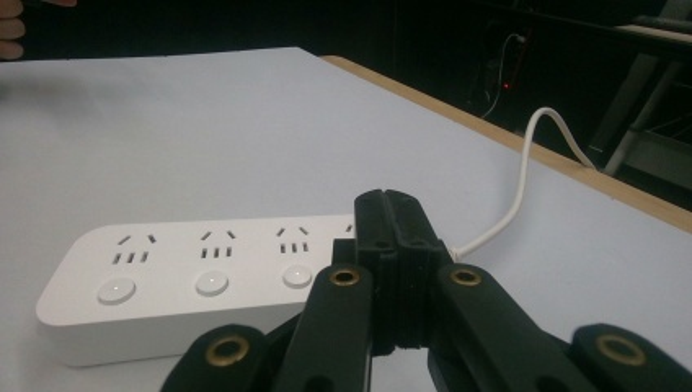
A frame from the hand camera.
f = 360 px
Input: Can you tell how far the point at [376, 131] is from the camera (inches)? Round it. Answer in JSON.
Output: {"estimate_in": 17}
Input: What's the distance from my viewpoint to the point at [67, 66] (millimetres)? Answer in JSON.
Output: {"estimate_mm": 495}
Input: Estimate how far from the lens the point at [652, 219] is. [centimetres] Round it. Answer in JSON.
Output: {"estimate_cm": 33}
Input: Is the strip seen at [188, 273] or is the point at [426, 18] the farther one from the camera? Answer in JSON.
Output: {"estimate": "point at [426, 18]"}
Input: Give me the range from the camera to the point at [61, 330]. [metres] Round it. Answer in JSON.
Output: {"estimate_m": 0.15}
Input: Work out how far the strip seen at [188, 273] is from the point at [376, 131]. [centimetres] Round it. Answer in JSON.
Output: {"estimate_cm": 30}
